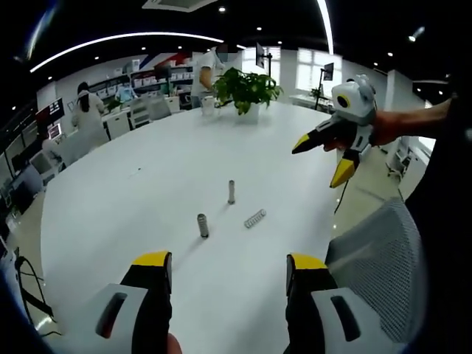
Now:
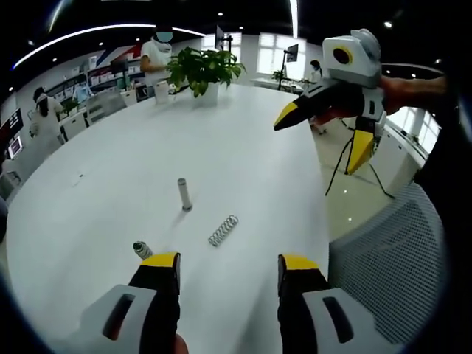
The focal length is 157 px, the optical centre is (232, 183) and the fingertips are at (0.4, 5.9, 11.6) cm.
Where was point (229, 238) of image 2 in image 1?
[259, 224]
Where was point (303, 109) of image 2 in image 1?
[313, 140]
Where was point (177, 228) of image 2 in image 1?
[222, 214]
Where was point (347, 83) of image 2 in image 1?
[347, 121]
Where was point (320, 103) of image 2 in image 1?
[327, 135]
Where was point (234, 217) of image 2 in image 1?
[264, 210]
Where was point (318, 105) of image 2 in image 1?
[325, 137]
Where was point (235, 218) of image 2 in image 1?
[264, 212]
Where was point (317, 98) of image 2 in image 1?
[324, 132]
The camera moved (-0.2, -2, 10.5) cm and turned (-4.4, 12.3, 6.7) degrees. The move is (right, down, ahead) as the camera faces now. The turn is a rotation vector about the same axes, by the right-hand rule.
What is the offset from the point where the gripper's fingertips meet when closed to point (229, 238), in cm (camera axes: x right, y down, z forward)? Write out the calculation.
Match in image 1: (259, 224)
Lens distortion: small
Corrected for the turn = (259, 224) rotated by (4.4, -12.3, -6.7) degrees = (229, 209)
Disparity in y = 209 - 238 = -29 px
Pixels from centre = 209 - 183 = 26 px
Depth = (focal length * move down - pixels from centre * move ahead) / disparity = (157 * (-2) - 26 * 10.5) / (-29) = (-314 - 273) / (-29) = -587 / (-29) = 20.2 cm
Right of the camera ≈ -0.4 cm
Down from the camera ≈ 7.4 cm
From the fingertips = (right, down, depth) - fingertips = (-0.4, 7.4, 20.2) - (0.4, 5.9, 11.6) = (-0.8, 1.5, 8.6) cm
Between the fingers? no
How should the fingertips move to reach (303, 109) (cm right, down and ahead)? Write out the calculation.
Match in image 1: (313, 140)
Lens distortion: too large to triangulate
Depth ≈ 17.8 cm
Right of the camera ≈ 9.6 cm
Down from the camera ≈ -10.0 cm
From the fingertips = (right, down, depth) - fingertips = (9.6, -10.0, 17.8) - (0.4, 5.9, 11.6) = (9.2, -15.9, 6.2) cm
Between the fingers? no
